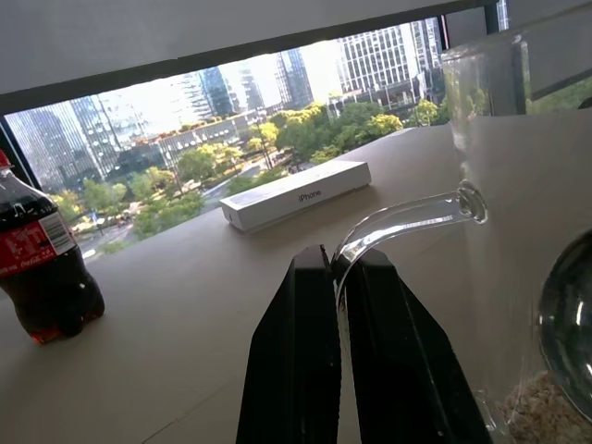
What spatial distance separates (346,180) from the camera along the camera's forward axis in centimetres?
43.9

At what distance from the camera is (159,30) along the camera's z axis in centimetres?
55.4

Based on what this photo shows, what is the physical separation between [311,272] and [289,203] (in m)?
0.343

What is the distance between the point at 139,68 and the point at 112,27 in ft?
0.203

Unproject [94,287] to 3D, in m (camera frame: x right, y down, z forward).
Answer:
(-0.169, 0.056, 0.303)

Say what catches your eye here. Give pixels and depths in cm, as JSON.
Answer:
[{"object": "little oatmeal", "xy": [528, 416], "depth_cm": 11.2}]

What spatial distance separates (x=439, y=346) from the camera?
0.210 ft

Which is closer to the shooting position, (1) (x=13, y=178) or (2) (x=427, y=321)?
(2) (x=427, y=321)

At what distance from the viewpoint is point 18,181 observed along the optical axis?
0.268 m

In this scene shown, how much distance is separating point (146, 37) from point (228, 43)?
0.136 metres

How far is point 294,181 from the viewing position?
1.485 feet

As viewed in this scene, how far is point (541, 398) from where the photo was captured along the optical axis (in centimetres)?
11.1

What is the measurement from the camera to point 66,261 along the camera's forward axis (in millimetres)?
280

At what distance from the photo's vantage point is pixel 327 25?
0.742 metres

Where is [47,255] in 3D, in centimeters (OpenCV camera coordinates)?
(-18.4, 2.6, 26.7)

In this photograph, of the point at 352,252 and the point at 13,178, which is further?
the point at 13,178

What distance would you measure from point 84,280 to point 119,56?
0.385 m

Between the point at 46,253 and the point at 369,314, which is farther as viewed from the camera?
the point at 46,253
